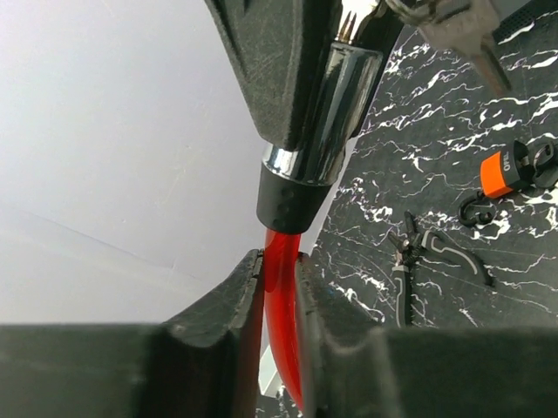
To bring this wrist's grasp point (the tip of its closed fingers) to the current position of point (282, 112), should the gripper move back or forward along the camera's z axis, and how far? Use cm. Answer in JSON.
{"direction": "back", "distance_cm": 4.8}

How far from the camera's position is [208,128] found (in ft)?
2.161

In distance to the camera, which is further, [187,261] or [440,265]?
[187,261]

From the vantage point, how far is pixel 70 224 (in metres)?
0.611

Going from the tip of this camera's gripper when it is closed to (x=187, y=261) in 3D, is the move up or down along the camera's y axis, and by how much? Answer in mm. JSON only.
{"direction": "down", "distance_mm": 74}

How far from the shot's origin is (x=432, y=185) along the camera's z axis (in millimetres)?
475

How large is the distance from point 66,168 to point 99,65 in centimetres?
17.2

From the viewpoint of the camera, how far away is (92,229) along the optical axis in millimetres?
621

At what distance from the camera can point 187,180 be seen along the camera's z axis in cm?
65.6

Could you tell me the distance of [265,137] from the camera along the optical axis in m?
0.108

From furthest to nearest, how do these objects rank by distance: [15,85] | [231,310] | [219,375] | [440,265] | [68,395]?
1. [15,85]
2. [440,265]
3. [231,310]
4. [219,375]
5. [68,395]

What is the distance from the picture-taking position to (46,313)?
0.611 metres

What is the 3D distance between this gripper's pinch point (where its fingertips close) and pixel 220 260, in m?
0.547

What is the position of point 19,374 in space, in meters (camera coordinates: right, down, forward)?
(-0.022, 0.014, 0.031)

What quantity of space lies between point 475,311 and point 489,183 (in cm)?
12.6

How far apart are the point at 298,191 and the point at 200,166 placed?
1.860ft

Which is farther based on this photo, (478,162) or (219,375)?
(478,162)

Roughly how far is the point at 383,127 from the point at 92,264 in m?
0.542

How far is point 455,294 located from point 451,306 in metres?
0.013

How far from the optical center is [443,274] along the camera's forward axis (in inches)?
15.78

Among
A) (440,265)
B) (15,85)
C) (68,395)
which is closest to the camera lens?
(68,395)

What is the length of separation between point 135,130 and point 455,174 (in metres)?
0.491

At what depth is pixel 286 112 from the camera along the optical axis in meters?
0.101

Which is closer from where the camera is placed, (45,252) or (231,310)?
(231,310)

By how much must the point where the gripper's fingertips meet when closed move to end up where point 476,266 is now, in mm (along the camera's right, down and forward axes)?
(189, 36, 205)

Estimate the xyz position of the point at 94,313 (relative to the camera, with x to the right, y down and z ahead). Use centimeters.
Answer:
(-30.9, 17.6, 63.1)

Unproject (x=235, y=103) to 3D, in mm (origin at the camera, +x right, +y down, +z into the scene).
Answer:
(-76, -187, 668)
